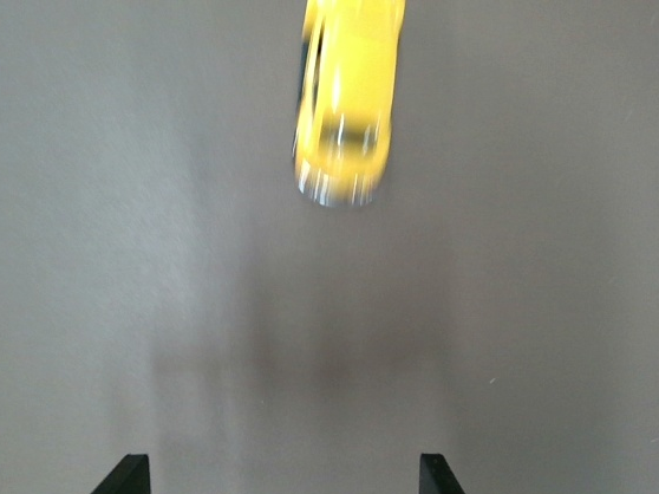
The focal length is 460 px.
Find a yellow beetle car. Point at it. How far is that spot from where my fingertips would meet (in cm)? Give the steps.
Where the fingertips would meet: at (285, 462), depth ≈ 16.4 cm
Yellow beetle car: at (351, 36), depth ≈ 20.4 cm
Ahead = object depth - fingertip depth = 20.4 - 16.4 = 4.0 cm
Right of the fingertips ≈ 2.7 cm
Down from the fingertips ≈ -17.6 cm
Distance = √(ahead² + right² + down²) = √(4.0² + 2.7² + (-17.6)²) = 18.2 cm
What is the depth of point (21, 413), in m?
0.223
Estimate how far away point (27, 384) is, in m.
0.223
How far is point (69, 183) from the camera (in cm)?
22.0
